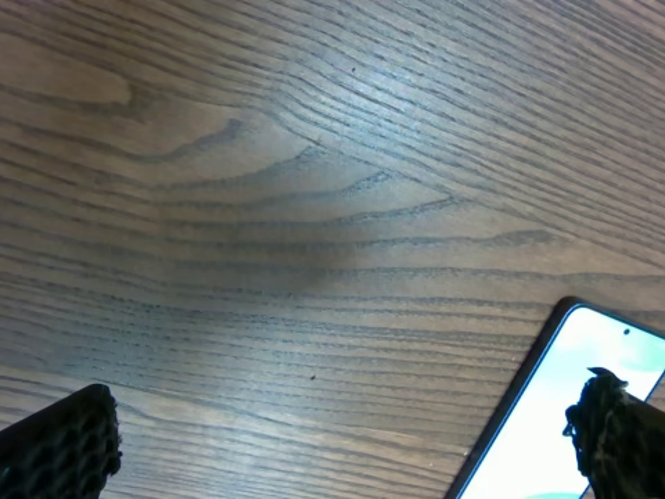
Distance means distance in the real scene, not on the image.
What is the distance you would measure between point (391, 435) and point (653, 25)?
22.1 centimetres

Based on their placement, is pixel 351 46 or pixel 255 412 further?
pixel 255 412

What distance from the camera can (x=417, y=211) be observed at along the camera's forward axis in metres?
0.194

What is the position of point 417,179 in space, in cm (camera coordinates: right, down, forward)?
(3.6, -3.0, 19.0)

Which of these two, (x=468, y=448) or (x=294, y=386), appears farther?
(x=468, y=448)

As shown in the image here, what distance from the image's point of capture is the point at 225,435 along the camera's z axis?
210 mm

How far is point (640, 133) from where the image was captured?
0.661 feet

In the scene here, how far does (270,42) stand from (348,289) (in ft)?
0.342

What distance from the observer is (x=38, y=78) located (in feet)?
0.516

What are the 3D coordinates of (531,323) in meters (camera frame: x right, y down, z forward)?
(0.098, 0.037, 0.221)

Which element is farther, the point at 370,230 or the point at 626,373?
the point at 626,373

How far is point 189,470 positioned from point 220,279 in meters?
0.098

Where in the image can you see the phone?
(578, 392)

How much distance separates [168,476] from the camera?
21.2 cm

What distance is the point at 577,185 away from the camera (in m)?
0.203

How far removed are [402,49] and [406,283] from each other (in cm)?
9.8

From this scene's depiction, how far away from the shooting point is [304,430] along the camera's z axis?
0.713ft

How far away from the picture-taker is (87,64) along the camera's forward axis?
0.159 m
